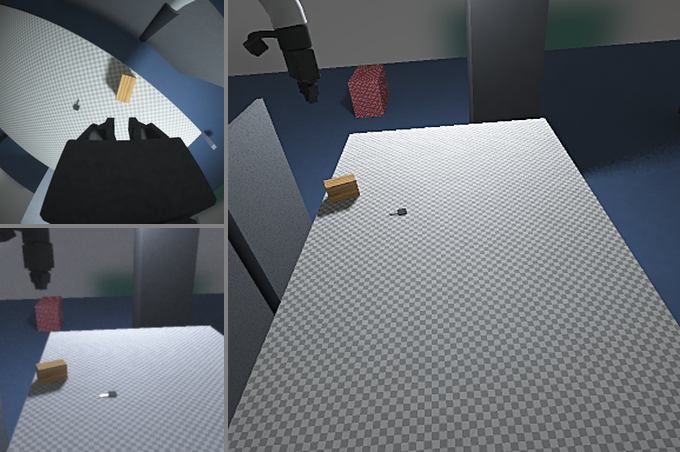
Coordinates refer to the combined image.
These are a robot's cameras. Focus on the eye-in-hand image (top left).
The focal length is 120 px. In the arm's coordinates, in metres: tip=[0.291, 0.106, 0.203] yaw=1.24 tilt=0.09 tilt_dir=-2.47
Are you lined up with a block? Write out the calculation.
Block: at (125, 87)
Spot straight below the gripper: (122, 85)
Gap right in the picture ~ 0.011 m
Gap up in the picture ~ -0.006 m
Picture right, in the arm's axes = (cos(yaw), sin(yaw)) = (cos(1.24), sin(1.24)) = (0.325, 0.946)
Picture up, in the arm's axes = (-sin(yaw), cos(yaw)) = (-0.946, 0.325)
Move = gap right * picture right + gap up * picture up = 0.011 * (0.325, 0.946) + (-0.006) * (-0.946, 0.325) = (0.009, 0.008) m
Goal = tip + move = (0.291, 0.106) + (0.009, 0.008) = (0.300, 0.114) m
Distance to move = sqrt(0.009**2 + 0.008**2) = 0.012 m
Lined up (within 0.02 m)? 0.012 < 0.02, so yes
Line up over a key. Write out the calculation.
Key: at (76, 106)
Spot straight below the gripper: (122, 85)
Gap right in the picture ~ -0.174 m
Gap up in the picture ~ -0.089 m
Picture right, in the arm's axes = (cos(yaw), sin(yaw)) = (cos(1.24), sin(1.24)) = (0.325, 0.946)
Picture up, in the arm's axes = (-sin(yaw), cos(yaw)) = (-0.946, 0.325)
Move = gap right * picture right + gap up * picture up = -0.174 * (0.325, 0.946) + (-0.089) * (-0.946, 0.325) = (0.028, -0.194) m
Goal = tip + move = (0.291, 0.106) + (0.028, -0.194) = (0.319, -0.088) m
Distance to move = sqrt(0.028**2 + (-0.194)**2) = 0.196 m
Lined up before the move (within 0.02 m)? 0.196 >= 0.02, so no
